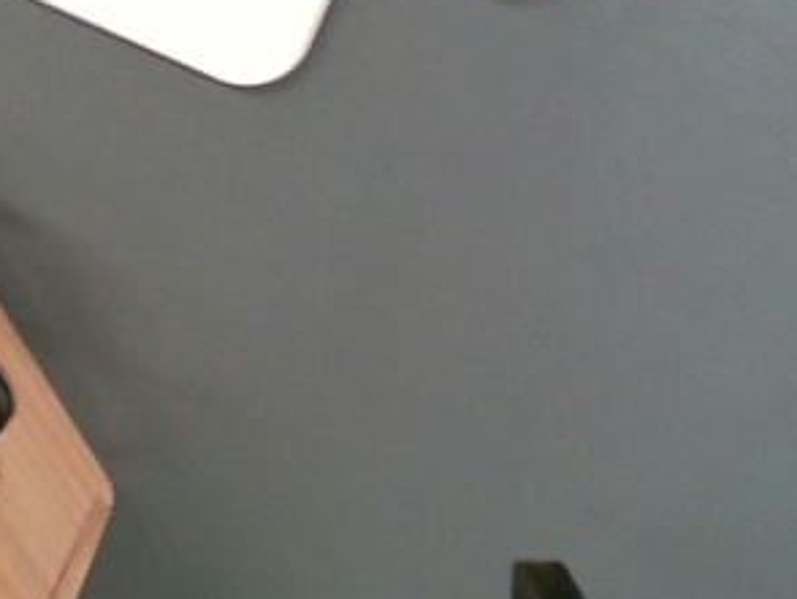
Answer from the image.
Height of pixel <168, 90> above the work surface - 0.0 cm.
